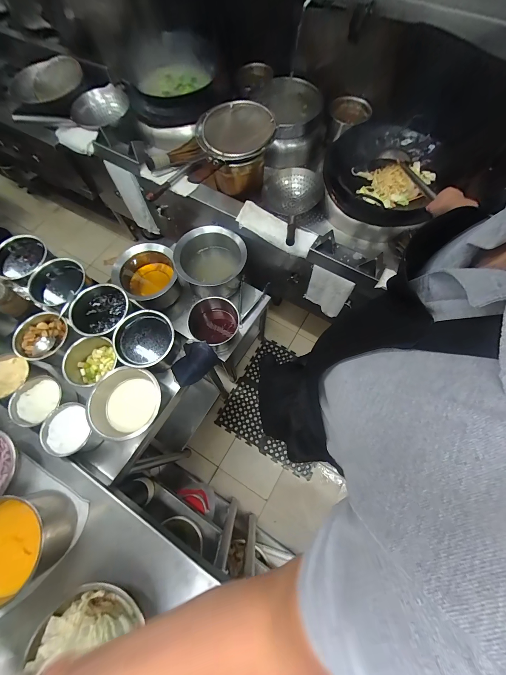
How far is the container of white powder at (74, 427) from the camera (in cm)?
64.0
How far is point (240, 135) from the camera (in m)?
0.869
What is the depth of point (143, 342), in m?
0.667
